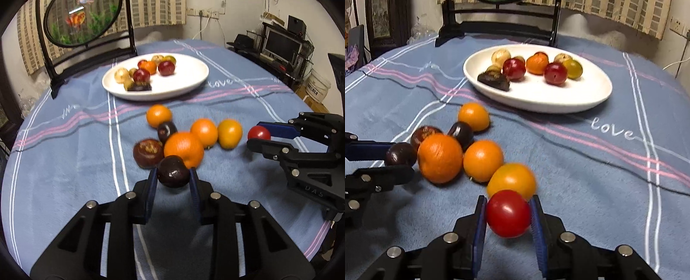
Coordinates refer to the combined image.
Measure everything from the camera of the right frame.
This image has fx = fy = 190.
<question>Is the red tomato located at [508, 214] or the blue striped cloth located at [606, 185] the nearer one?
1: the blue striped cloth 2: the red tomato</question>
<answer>2</answer>
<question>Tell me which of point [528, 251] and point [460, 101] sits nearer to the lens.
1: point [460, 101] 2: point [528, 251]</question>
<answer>2</answer>
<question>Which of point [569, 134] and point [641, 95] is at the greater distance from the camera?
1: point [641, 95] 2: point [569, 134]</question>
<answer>1</answer>
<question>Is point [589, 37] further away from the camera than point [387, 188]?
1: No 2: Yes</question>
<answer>2</answer>
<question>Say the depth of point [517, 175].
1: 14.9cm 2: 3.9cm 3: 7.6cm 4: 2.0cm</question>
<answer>1</answer>
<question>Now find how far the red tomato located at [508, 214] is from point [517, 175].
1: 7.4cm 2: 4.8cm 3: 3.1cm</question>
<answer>2</answer>
